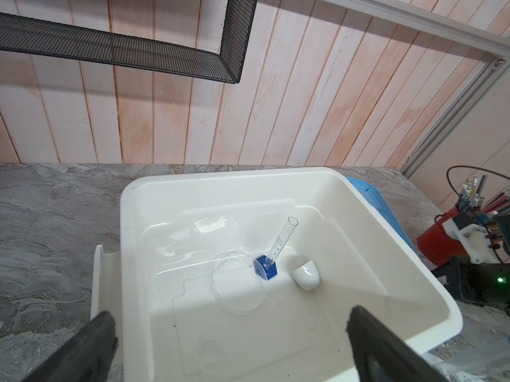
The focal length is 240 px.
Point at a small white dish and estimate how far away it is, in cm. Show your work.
Pixel: (305, 274)
Edges: (301, 266), (314, 288)
Size in pixels = √((314 - 301)² + (288 - 266)²) = 26 px
Actual size ≈ 4.1 cm
Depth = focal length · actual size / size in pixels = 240 · 4.1 / 26 = 37.8 cm
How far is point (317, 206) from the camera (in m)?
0.411
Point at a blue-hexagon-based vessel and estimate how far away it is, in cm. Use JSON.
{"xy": [267, 265], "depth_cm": 42.1}
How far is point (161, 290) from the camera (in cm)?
36.1
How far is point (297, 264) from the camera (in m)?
0.448
